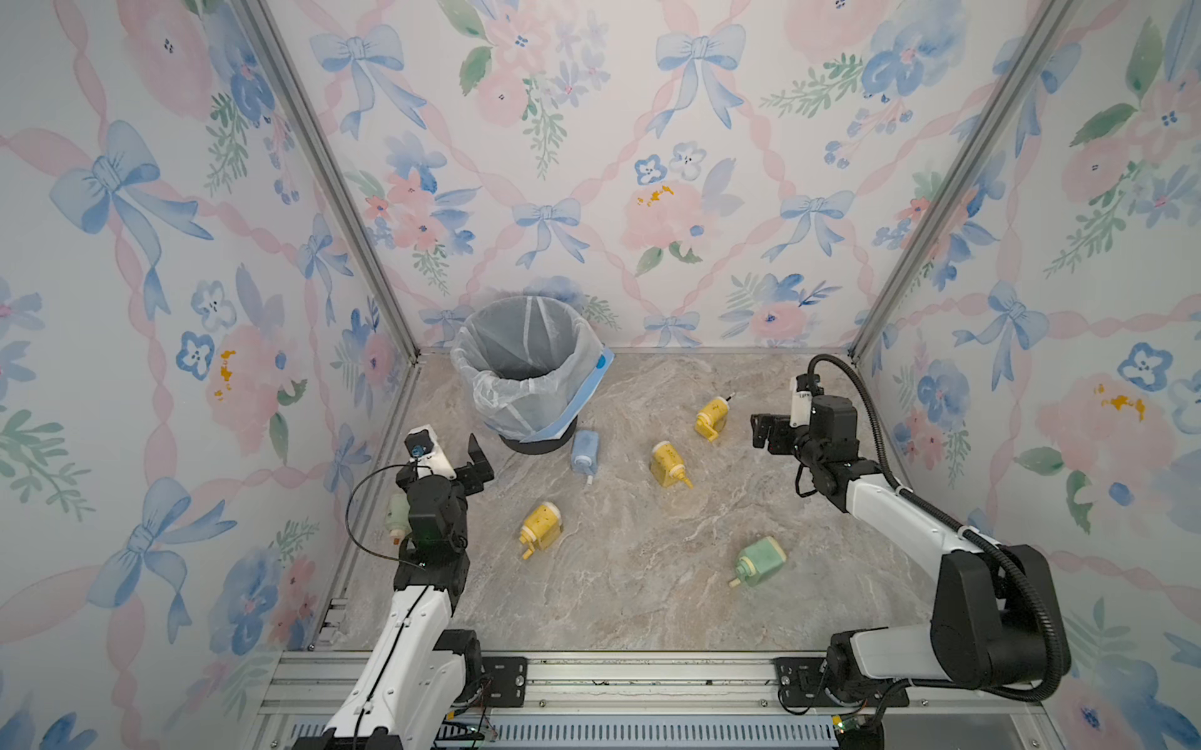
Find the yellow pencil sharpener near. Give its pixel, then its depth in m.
(542, 529), 0.848 m
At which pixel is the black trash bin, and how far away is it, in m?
(529, 449), 1.034 m
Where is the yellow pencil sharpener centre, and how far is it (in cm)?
(667, 465), 93.2 cm
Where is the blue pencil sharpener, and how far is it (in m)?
(586, 444), 0.959 m
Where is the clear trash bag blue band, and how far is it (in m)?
(537, 362), 1.031 m
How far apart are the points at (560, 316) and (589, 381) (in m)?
0.150
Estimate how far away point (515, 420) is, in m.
0.878
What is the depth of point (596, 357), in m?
0.919
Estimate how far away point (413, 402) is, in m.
1.149
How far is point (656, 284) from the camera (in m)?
1.109
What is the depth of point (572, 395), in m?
0.886
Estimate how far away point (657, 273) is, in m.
1.088
